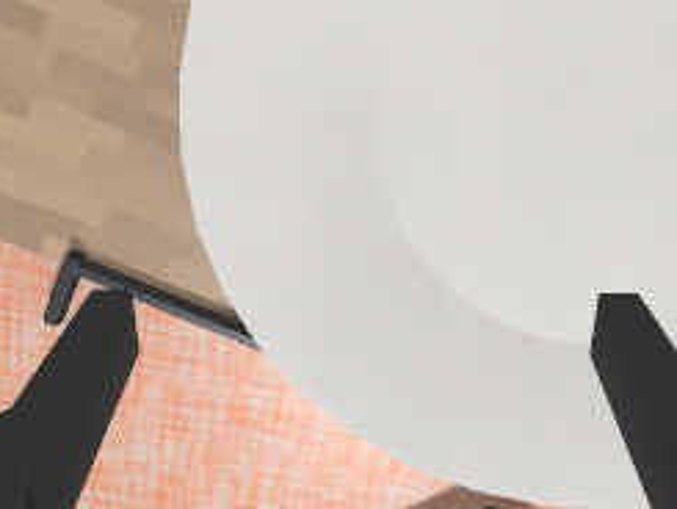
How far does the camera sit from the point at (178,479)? 323 millimeters.
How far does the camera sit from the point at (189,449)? 315 millimeters.
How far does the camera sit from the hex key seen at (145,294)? 270 millimeters.
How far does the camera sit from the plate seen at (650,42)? 218 millimeters.
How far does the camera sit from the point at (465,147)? 238 millimeters.
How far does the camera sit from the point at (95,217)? 264 millimeters.
